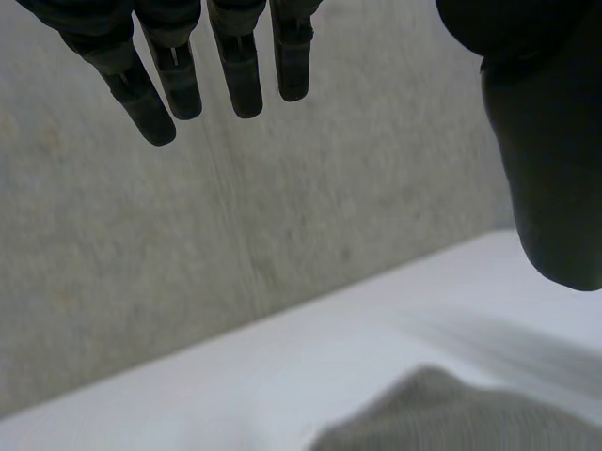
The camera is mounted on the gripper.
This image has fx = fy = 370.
The z-distance from the camera to the towel at 461,418 is 35 centimeters.
Comparing the surface at 482,227 with the surface at 181,370, the nearer to the camera is the surface at 181,370.
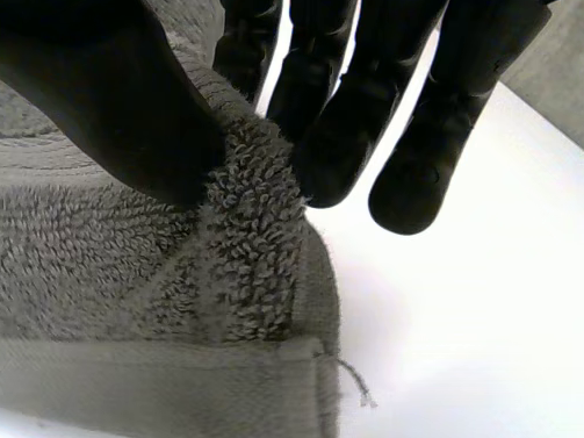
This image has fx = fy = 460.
The z-distance from the camera to the surface at 572,198 is 48 centimeters.
Comparing the surface at 505,119 with the surface at 449,249, the nearer to the camera is the surface at 449,249.
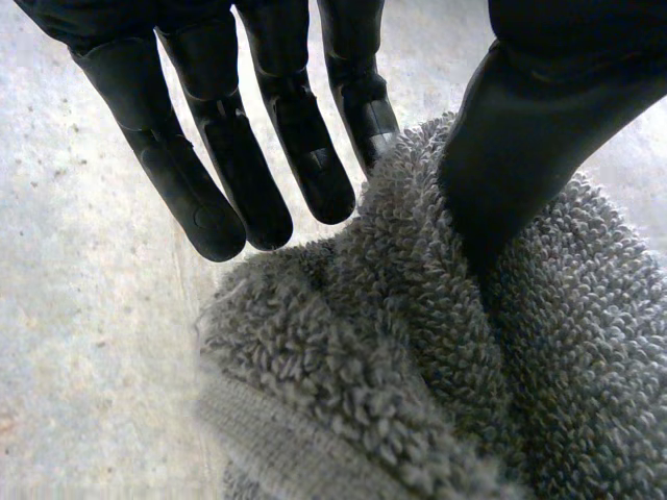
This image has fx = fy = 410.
The z-distance from the camera to the surface at 51,163 is 65 centimeters.
Comparing the surface at 136,193 with the surface at 89,402, the nearer to the camera is the surface at 89,402.
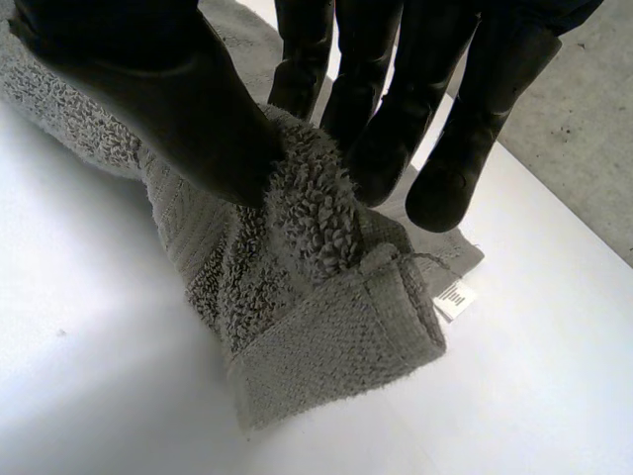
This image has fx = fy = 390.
The z-distance from the camera to the surface at 420,389 is 25 centimeters.
Comparing the surface at 488,296 with the surface at 610,105, the nearer to the camera is the surface at 488,296.
